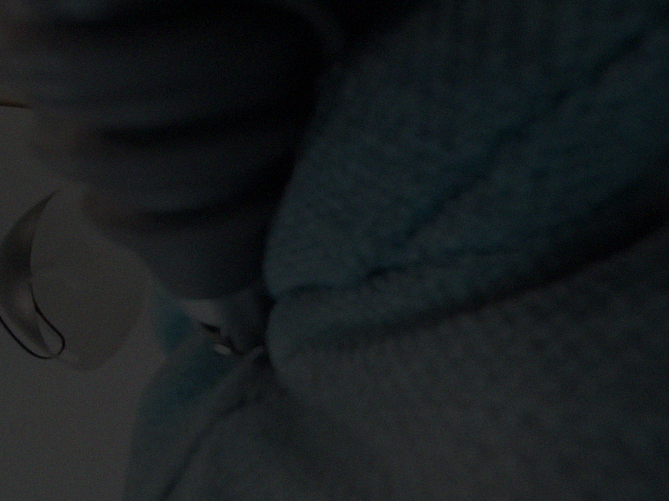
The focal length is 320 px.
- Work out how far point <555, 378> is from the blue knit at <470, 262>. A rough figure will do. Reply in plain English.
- Estimated: 2 cm.
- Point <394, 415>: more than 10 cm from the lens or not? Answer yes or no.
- no
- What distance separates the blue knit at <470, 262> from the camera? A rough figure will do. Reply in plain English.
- About 6 cm.
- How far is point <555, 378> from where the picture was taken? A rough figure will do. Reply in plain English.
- 5 cm.
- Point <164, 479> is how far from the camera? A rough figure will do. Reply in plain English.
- I'd say 10 cm.
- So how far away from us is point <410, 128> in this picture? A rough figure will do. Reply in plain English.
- Estimated at 5 cm.
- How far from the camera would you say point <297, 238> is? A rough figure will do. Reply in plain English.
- Close to 7 cm.
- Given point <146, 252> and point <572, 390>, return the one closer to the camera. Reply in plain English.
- Point <572, 390> is closer.
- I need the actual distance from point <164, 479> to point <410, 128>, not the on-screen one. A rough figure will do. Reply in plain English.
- Around 12 cm, point to point.
